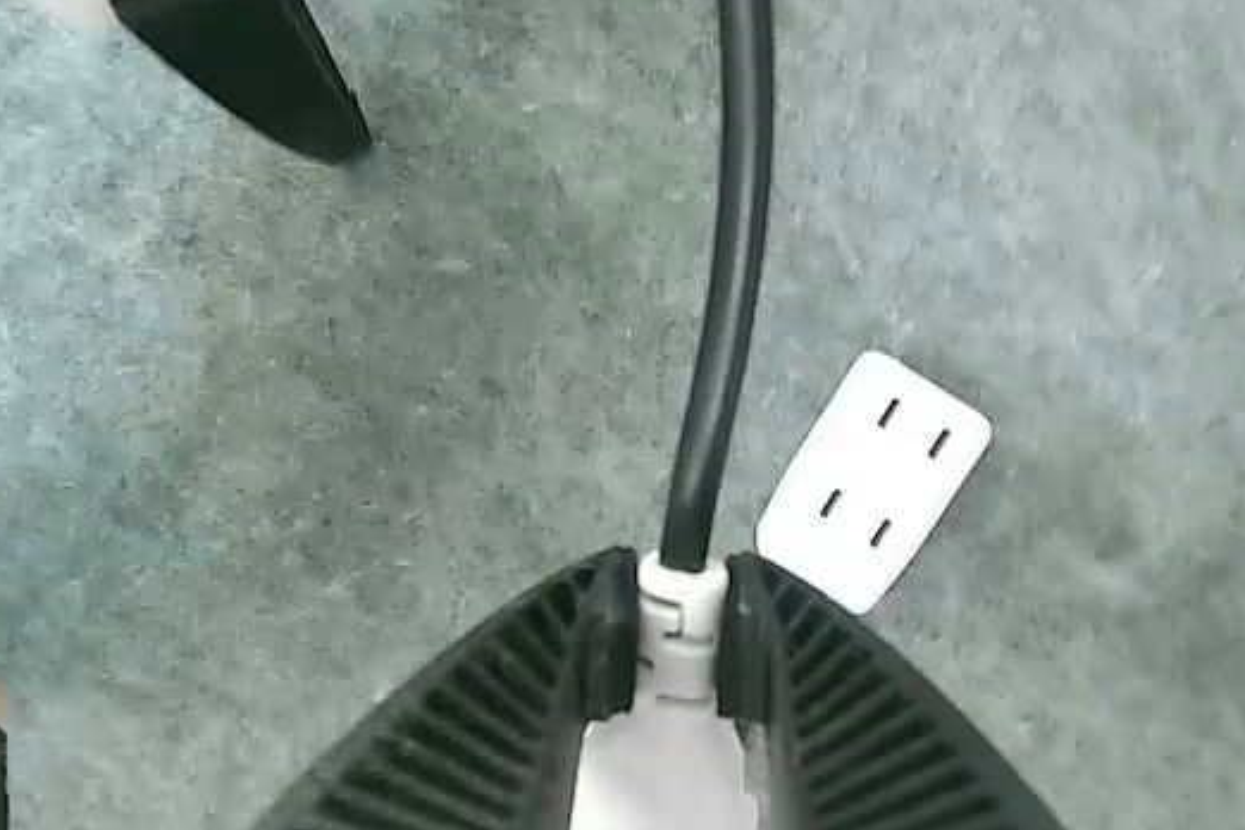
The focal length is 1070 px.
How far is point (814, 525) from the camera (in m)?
0.219
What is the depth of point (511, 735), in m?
0.097
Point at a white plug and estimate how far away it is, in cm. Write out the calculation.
Pixel: (893, 447)
Edge pixels: (804, 441), (933, 523)
Size in the image = sqrt((933 - 804)**2 + (523 - 441)**2) = 153 px
Real size ~ 3.1 cm
Distance from the camera = focal length * real size / size in the image = 1070 * 3.1 / 153 = 21.7 cm
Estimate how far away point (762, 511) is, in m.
0.236
